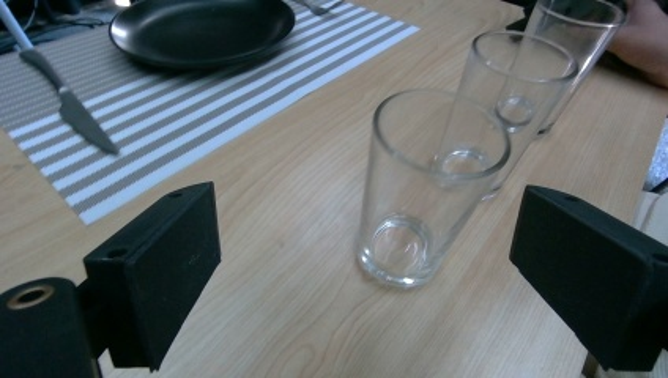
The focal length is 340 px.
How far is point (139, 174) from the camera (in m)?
0.28
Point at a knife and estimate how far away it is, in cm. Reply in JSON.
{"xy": [74, 114], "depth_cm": 32.2}
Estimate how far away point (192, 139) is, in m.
0.31
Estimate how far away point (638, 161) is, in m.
0.31
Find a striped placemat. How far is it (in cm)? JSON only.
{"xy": [170, 114], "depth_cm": 33.1}
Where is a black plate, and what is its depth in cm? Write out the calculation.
Position in the image: (175, 33)
Edge pixels: (111, 34), (285, 34)
Size in the image = 285 − 111 = 174 px
Physical size ≈ 19.5 cm
Depth = focal length × physical size / size in the image = 340 × 19.5 / 174 = 38.1 cm
